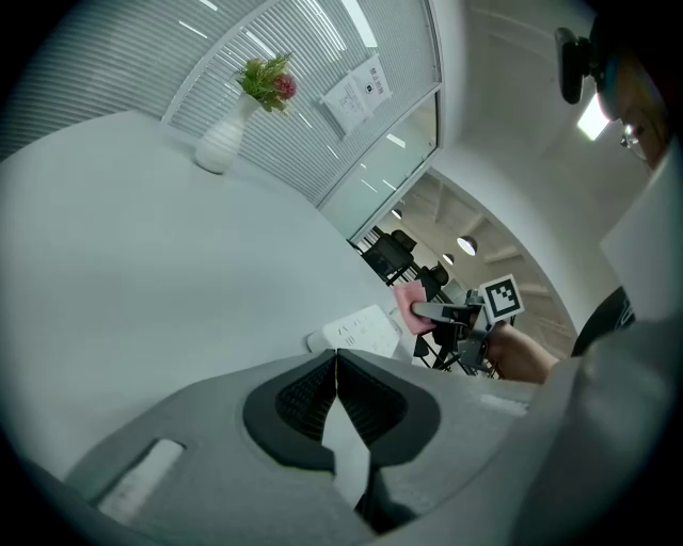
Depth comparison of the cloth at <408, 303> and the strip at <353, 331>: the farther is the cloth.
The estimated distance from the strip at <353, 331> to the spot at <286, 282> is twelve centimetres.
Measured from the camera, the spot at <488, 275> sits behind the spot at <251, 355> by three hundred fifty-three centimetres.
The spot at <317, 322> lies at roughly twenty-one centimetres from the camera.
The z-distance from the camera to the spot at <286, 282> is twenty-three centimetres.
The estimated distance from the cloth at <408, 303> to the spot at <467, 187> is two hundred thirty-one centimetres.
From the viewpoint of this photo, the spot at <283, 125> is sixty-five centimetres away.
